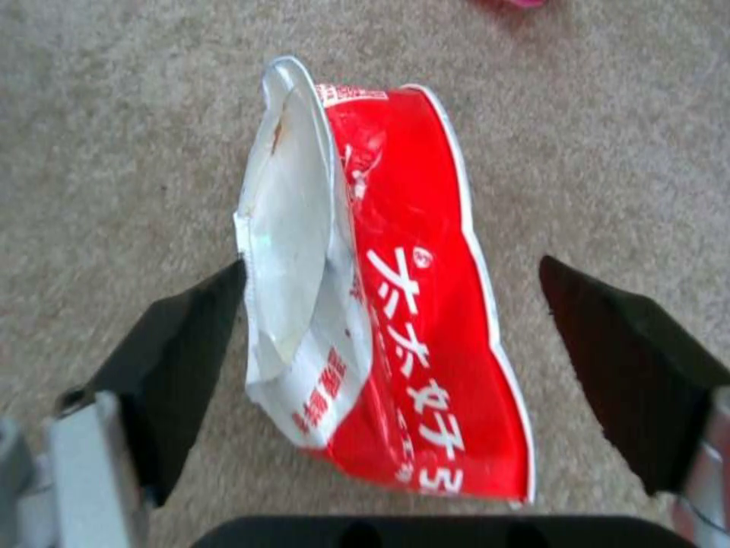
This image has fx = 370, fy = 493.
the point at [576, 317] depth estimate (cm) = 10.5
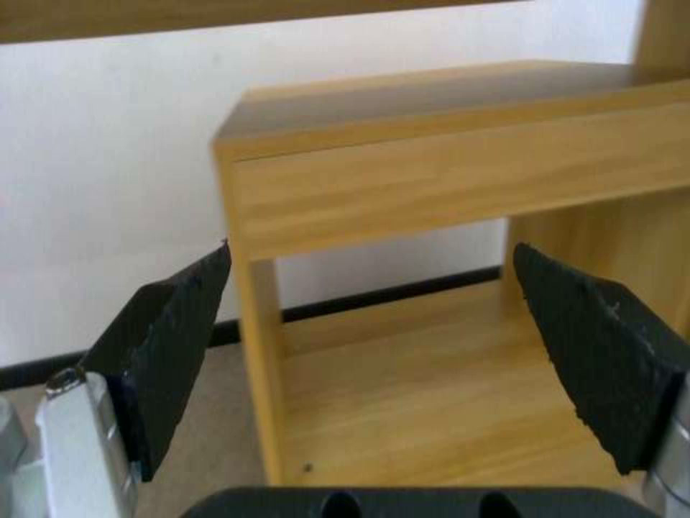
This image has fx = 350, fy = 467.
the point at [680, 143] depth estimate (cm) = 34.6
